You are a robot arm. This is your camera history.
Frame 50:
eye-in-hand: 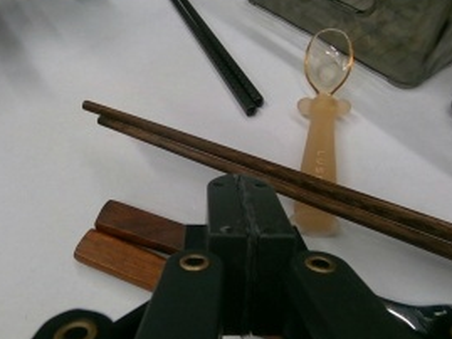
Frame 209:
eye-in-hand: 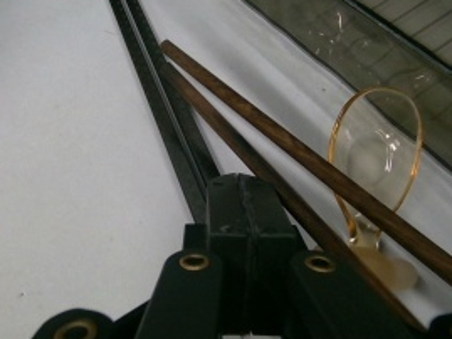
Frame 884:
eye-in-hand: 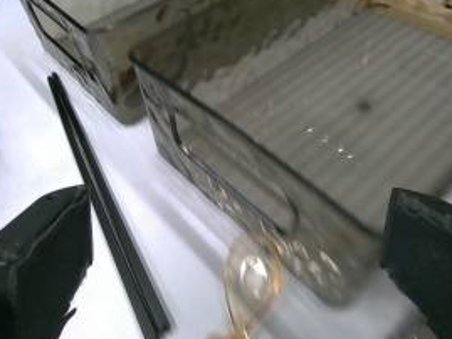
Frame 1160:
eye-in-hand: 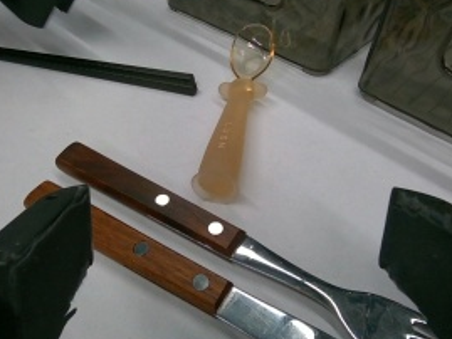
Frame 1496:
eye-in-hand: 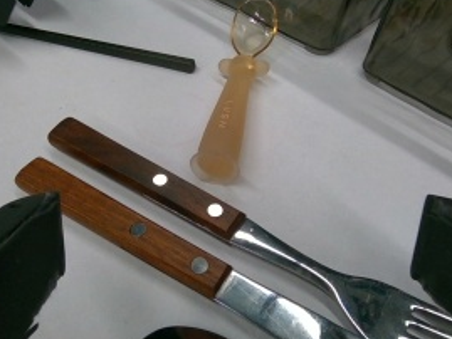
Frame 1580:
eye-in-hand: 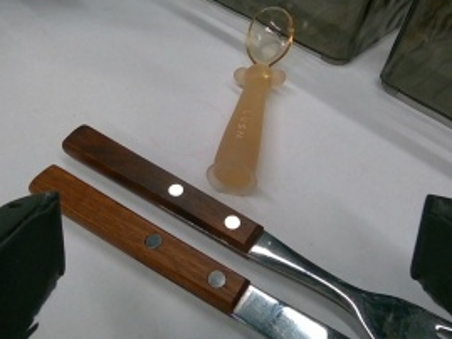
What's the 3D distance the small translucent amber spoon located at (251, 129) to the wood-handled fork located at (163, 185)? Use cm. 4.8 cm
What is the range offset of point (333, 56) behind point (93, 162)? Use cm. 6.0 cm
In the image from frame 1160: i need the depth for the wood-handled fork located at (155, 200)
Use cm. 15.3 cm
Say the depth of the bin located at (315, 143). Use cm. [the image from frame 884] 24.3 cm
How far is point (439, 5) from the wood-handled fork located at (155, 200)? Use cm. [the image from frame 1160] 14.5 cm
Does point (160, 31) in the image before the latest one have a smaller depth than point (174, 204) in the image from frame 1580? No
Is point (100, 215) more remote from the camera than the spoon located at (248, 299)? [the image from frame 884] Yes
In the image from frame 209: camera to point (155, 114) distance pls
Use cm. 13.5 cm
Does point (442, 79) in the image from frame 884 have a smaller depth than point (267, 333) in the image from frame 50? No
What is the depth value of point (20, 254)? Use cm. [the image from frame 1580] 6.0 cm
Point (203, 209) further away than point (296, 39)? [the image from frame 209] No
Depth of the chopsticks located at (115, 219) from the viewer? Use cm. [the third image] 21.0 cm
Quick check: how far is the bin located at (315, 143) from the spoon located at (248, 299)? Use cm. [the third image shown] 11.3 cm
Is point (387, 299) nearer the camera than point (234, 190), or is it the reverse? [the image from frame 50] Point (234, 190)
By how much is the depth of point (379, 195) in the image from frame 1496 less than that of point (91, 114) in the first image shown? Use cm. 6.8 cm
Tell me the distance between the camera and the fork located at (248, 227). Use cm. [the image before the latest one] 14.0 cm
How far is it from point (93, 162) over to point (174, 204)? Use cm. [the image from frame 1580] 4.3 cm
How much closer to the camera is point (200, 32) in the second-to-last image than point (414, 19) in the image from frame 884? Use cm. 9.2 cm
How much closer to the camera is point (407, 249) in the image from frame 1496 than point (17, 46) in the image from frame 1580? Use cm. 8.3 cm
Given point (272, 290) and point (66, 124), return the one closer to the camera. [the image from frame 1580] Point (272, 290)
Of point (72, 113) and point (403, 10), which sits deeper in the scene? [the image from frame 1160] Point (72, 113)
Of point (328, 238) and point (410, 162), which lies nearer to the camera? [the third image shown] Point (328, 238)
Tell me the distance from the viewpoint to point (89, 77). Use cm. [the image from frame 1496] 20.2 cm
